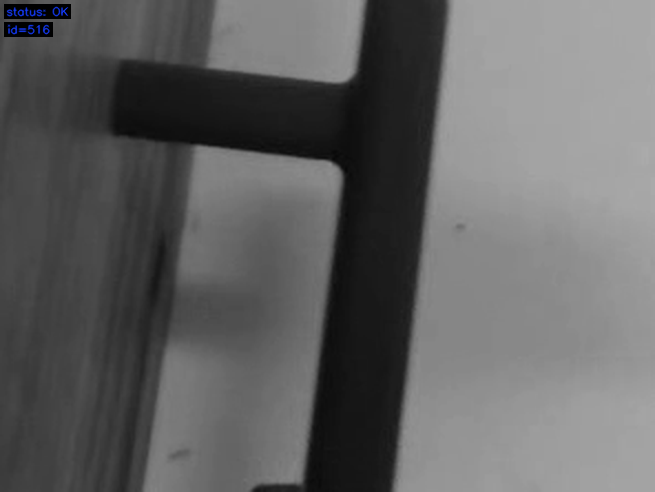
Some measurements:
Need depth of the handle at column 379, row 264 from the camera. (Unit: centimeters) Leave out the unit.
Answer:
21.7
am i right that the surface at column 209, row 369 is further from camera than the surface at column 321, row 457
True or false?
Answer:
true
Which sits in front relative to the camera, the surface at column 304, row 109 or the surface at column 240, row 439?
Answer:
surface at column 304, row 109
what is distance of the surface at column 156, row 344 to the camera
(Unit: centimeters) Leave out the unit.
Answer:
28.1
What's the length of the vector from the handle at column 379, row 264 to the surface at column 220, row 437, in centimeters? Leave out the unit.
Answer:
8.4
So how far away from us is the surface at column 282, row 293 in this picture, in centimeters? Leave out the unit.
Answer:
29.2
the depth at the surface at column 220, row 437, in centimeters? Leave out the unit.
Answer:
28.5
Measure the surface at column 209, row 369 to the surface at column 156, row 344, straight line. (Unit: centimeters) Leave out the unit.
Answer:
1.4
